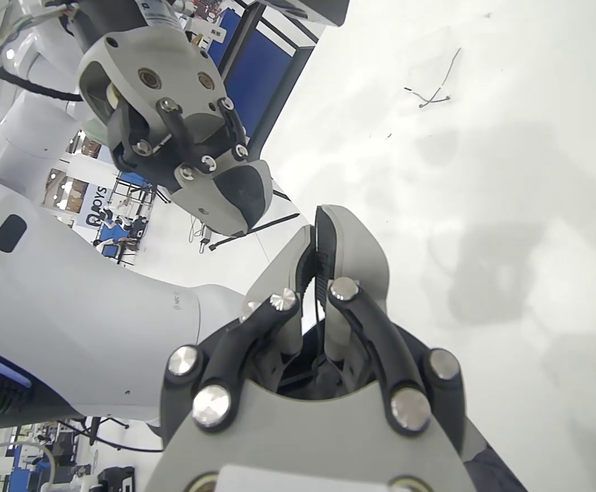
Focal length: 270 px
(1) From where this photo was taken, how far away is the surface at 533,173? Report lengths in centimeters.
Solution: approximately 25.3 cm
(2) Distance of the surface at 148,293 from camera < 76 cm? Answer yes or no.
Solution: yes
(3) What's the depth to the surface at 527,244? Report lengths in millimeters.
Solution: approximately 246 mm
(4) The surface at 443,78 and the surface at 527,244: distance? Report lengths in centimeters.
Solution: approximately 26.6 cm
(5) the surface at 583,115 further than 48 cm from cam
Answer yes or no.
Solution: no
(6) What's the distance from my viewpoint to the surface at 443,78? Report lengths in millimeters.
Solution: approximately 360 mm
